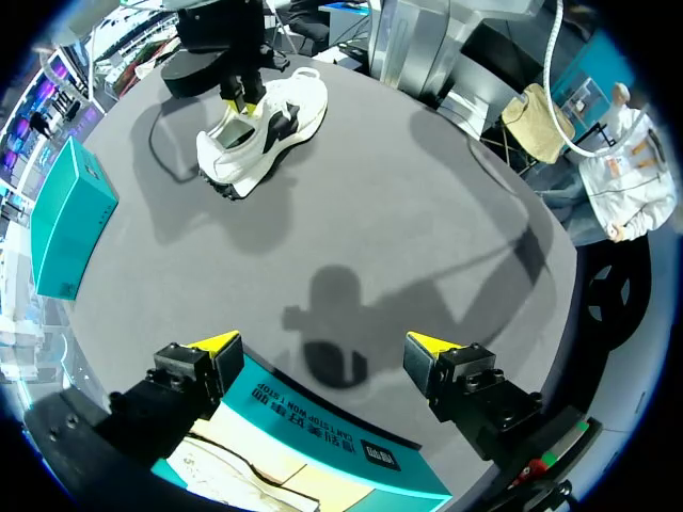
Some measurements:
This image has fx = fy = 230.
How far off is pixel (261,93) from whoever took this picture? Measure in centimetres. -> Looks like 22.5 centimetres.
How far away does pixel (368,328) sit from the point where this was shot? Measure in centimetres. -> Roughly 30.5 centimetres.
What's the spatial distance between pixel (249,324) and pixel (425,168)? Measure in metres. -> Close to 0.394 metres.
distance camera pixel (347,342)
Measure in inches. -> 11.7 inches or so.
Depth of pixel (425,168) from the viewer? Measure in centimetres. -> The camera is 36.9 centimetres from pixel (425,168).
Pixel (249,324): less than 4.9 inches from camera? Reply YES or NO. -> NO
